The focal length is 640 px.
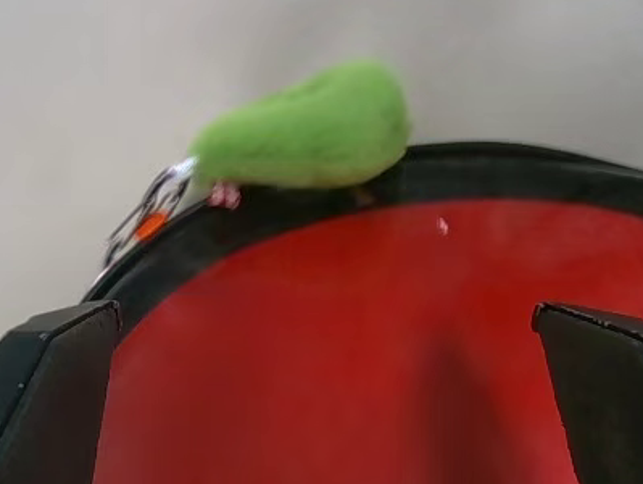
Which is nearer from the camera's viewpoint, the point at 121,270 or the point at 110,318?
the point at 110,318

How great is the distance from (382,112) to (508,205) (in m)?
0.04

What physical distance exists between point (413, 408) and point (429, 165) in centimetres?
6.8

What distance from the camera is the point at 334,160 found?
0.511ft

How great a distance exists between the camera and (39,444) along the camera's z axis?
0.07 m

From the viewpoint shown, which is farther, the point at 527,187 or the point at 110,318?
the point at 527,187

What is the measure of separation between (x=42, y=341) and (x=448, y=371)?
0.07 m

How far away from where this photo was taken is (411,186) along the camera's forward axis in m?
0.16

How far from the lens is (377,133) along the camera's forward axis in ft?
0.53

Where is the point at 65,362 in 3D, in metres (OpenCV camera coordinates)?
(-0.031, 0.015, 0.074)

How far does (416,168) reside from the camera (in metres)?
0.16

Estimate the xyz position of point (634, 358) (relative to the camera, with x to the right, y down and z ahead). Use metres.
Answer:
(0.038, 0.014, 0.078)

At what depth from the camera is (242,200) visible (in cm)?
16.7

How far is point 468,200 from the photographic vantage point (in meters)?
0.15

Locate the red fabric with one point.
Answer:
(406, 349)

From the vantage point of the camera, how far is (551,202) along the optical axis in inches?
5.70

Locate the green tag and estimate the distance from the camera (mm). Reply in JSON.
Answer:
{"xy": [303, 129], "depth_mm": 157}

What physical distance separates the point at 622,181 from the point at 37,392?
0.409 ft
